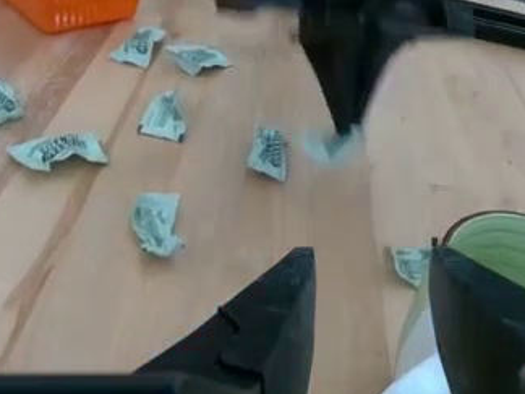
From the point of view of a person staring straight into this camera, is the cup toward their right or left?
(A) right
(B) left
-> (B)
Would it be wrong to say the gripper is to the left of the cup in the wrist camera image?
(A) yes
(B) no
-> (B)
